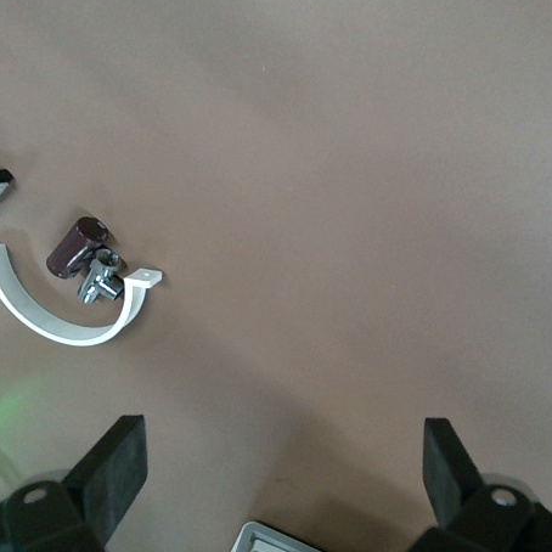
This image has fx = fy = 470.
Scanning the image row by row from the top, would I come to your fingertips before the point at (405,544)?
yes
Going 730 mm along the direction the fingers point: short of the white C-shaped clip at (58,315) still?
no
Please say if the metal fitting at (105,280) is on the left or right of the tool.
left
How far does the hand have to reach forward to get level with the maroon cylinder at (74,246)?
267 mm
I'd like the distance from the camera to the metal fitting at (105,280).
445 mm
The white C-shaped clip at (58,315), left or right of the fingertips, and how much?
260 mm to the left
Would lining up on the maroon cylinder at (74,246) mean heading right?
no
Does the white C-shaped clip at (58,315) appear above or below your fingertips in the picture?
above
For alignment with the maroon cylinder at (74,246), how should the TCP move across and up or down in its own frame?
207 mm to the left and 56 mm up
